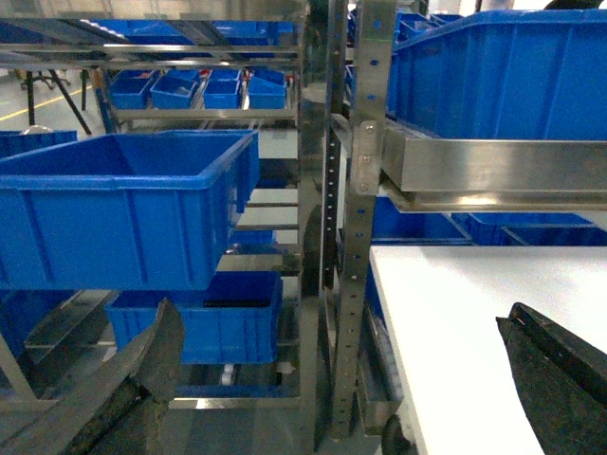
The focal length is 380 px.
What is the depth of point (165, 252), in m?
0.528
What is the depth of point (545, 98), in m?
0.492
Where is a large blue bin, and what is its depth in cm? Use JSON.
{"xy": [230, 318], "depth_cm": 94.6}
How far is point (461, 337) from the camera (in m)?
0.451
